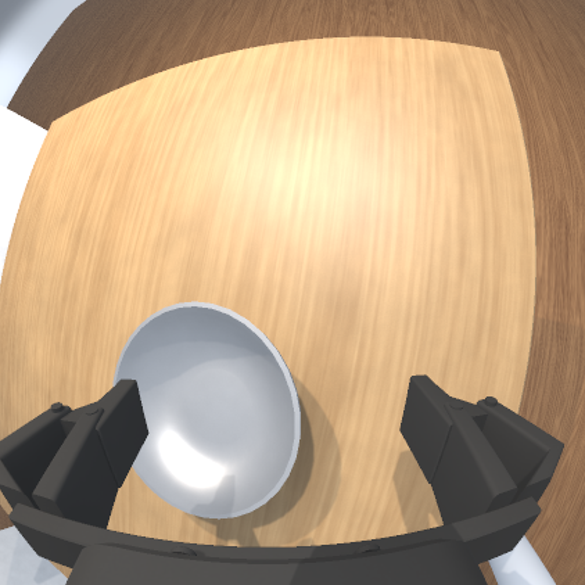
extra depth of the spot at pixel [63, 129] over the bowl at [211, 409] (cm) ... 15.3
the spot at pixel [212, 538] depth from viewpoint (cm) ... 19.1
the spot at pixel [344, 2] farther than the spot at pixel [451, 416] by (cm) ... 99.4
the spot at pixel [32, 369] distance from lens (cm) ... 28.5
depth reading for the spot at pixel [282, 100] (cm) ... 24.1
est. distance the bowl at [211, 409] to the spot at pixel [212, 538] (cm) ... 11.5
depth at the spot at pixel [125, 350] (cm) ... 19.3
